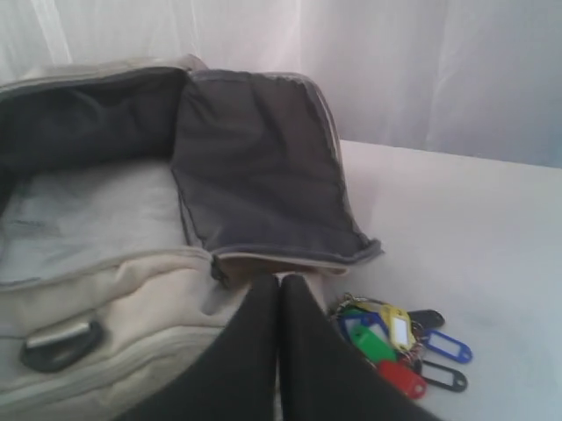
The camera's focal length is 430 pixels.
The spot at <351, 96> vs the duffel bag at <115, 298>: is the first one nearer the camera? no
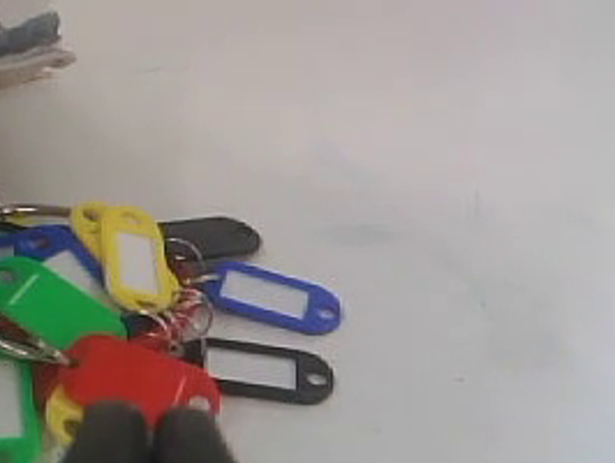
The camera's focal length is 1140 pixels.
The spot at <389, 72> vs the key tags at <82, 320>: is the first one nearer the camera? no
